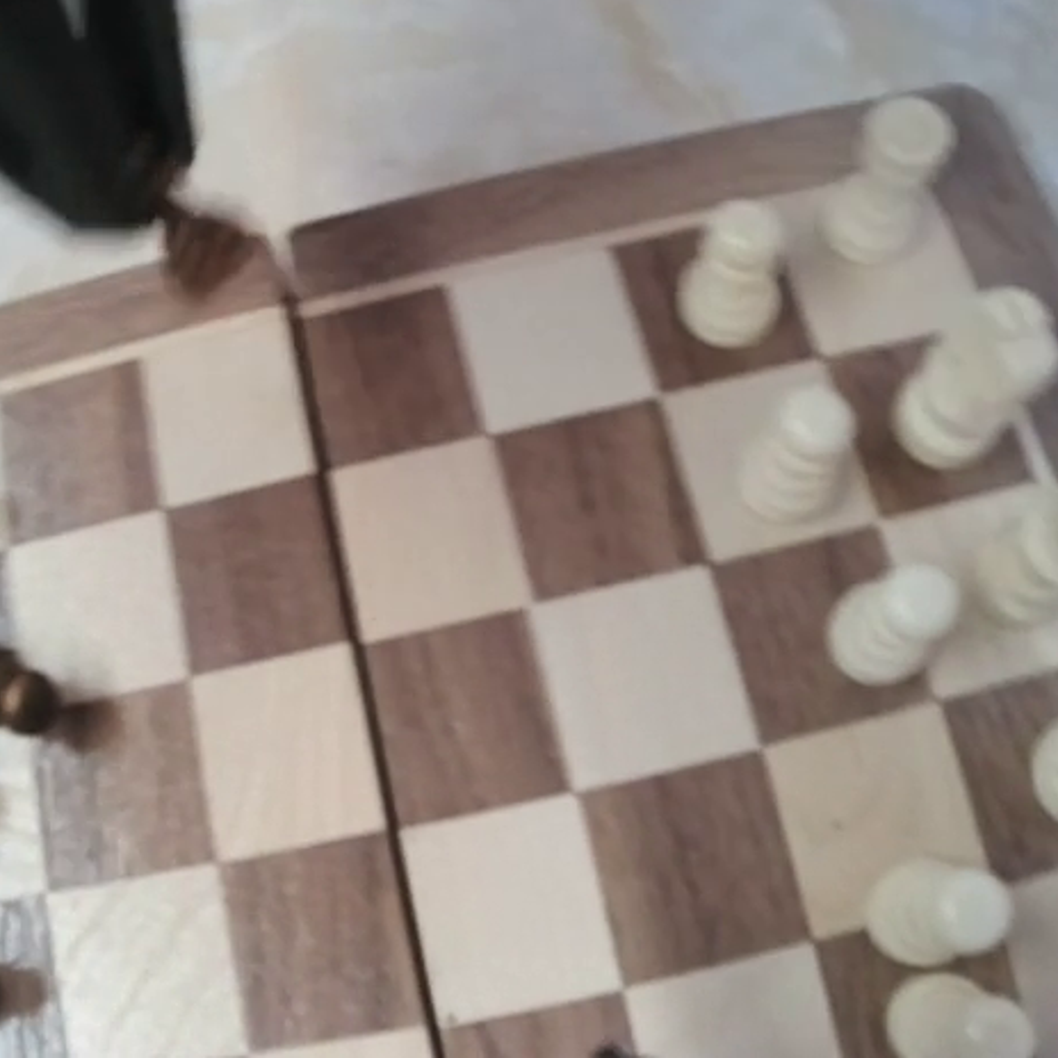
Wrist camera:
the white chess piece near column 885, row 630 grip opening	15 millimetres
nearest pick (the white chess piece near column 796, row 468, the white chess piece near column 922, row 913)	The white chess piece near column 922, row 913
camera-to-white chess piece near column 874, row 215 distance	187 millimetres
